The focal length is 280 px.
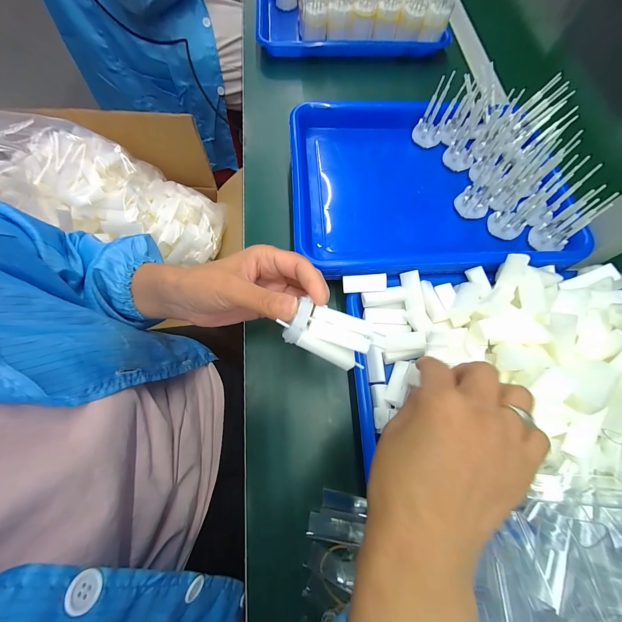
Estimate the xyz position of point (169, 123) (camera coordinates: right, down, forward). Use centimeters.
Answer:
(-25.9, -34.5, 51.2)

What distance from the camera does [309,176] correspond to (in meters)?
0.36

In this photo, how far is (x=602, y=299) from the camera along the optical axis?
0.27 meters

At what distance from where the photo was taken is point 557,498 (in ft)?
0.68

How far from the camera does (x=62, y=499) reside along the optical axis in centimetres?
18.3

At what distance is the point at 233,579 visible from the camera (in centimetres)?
31.9

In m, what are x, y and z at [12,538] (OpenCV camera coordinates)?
(-0.171, 0.131, 0.160)

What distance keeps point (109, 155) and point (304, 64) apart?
0.37 m

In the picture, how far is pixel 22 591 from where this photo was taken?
146mm

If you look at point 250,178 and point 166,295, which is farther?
point 250,178

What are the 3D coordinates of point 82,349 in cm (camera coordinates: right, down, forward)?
(-17.4, 2.9, 21.3)

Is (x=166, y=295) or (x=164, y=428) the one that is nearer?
(x=166, y=295)

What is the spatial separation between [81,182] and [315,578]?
593mm

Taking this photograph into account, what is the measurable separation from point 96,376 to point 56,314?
0.06m

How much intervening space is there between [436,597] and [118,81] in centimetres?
123.4

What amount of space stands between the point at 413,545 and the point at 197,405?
351mm

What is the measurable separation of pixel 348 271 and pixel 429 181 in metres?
0.19

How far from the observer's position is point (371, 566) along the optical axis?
129 mm

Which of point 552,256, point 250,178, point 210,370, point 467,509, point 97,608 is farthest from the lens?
point 250,178

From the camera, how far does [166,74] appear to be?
790 mm

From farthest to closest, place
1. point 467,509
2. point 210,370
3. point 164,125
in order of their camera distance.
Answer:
1. point 164,125
2. point 210,370
3. point 467,509

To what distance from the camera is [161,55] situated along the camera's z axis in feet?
2.47

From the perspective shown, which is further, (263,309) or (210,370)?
(210,370)
